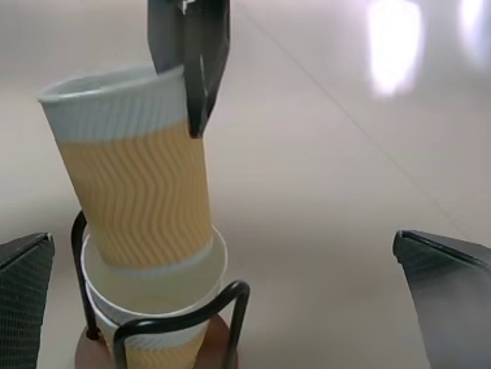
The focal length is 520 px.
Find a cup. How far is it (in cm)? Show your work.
Position in the image: (135, 165)
Edge pixels: (74, 188), (203, 152)
Apparent size = sqrt((203 - 74)**2 + (188 - 152)**2) = 134 px
Actual size ~ 5.7 cm
Depth = focal length * actual size / apparent size = 520 * 5.7 / 134 = 22.1 cm
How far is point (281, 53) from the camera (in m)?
0.60
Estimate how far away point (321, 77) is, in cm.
56.6
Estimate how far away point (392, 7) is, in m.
0.70
